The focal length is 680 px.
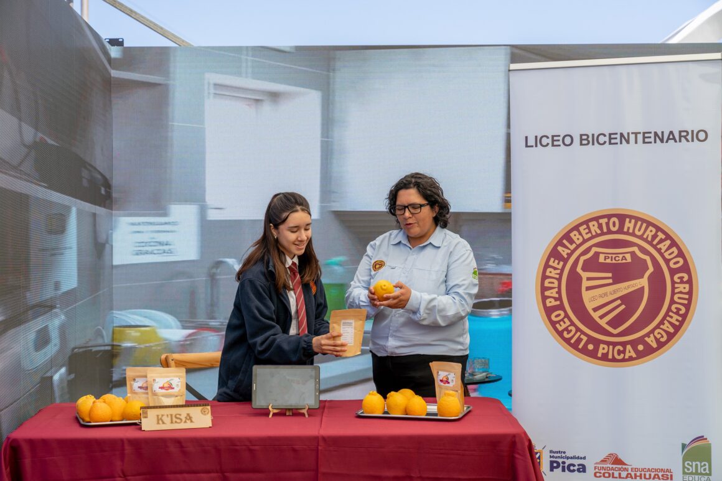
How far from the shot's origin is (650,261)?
7.15 ft

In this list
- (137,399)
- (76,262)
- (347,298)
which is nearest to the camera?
(137,399)

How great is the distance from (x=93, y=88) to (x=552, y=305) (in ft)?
9.26

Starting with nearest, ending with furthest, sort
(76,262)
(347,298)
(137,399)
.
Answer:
1. (137,399)
2. (347,298)
3. (76,262)

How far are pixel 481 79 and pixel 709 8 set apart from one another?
132 cm

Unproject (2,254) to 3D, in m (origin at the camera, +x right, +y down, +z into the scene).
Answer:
(-1.41, 0.06, 2.68)

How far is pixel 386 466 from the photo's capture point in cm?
190

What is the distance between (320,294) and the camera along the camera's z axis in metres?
2.57

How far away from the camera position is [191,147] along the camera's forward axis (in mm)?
4062

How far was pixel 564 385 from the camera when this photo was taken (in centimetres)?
222

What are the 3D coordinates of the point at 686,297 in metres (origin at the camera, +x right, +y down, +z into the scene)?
(1.03, 0.18, 2.16)

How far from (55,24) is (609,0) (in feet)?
9.81

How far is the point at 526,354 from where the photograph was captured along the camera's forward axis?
2.26 meters

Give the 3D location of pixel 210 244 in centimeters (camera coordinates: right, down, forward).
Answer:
(-91, 2, 409)

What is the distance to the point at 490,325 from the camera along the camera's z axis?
4.09 m

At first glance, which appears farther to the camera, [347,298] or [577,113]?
[347,298]

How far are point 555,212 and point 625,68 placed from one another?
0.52 m

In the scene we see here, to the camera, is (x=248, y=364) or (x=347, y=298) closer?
(x=248, y=364)

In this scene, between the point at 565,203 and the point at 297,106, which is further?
the point at 297,106

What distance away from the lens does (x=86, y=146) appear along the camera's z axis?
3650mm

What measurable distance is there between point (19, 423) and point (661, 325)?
247 cm

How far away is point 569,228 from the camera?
2.23m

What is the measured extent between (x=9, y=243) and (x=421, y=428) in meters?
1.84
